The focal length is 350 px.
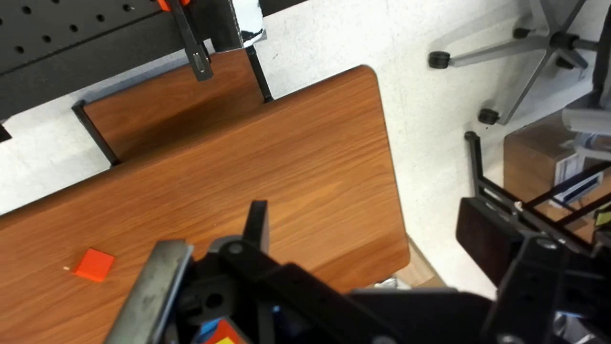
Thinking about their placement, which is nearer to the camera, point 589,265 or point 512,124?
point 589,265

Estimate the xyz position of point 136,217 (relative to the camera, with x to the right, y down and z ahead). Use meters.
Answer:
(-0.184, 0.049, 0.382)

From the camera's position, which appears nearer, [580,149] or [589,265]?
[589,265]

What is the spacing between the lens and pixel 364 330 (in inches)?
2.88

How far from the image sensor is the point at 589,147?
0.96m

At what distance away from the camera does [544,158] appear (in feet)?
4.39

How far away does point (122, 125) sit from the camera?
912mm

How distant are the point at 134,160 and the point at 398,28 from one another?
98.8cm

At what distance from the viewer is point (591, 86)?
58.63 inches

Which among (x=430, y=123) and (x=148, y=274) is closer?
(x=148, y=274)

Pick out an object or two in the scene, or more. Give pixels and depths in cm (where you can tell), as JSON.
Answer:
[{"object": "brown wooden table", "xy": [310, 157], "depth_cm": 41.2}, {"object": "red-orange triangular block", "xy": [95, 264], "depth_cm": 37.8}, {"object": "tower", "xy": [225, 332]}]

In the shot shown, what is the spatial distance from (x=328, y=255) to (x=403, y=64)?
880 mm

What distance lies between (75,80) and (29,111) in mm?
763

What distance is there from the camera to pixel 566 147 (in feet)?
4.36

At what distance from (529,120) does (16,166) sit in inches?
71.83

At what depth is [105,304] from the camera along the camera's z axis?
1.410 feet

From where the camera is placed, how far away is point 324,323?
76 millimetres

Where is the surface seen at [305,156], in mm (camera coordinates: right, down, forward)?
(0, -18, 409)
